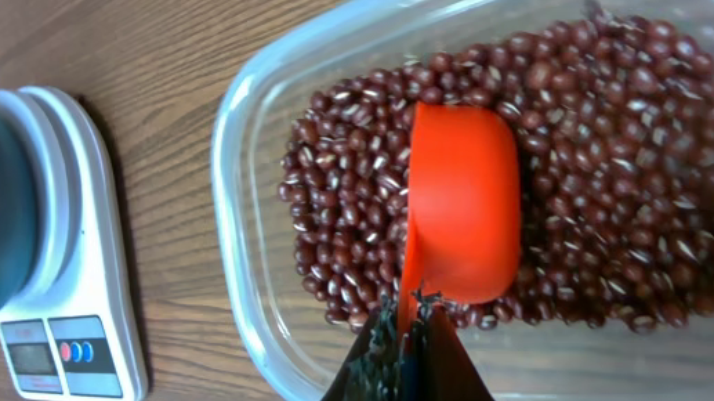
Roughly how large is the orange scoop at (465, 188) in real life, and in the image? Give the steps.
True size ≈ 5.4 cm
Edge pixels: (457, 300), (472, 107)
Size in the image = √((472 − 457)² + (300 − 107)²) = 194 px
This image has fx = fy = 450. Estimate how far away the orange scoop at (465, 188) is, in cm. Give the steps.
Distance = focal length × true size ÷ size in the image = 450 × 5.4 ÷ 194 = 12.5 cm
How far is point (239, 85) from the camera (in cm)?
13.8
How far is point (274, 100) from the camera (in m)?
0.142
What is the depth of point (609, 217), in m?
0.129
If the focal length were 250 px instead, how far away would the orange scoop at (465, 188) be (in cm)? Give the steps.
Distance = focal length × true size ÷ size in the image = 250 × 5.4 ÷ 194 = 7.0 cm
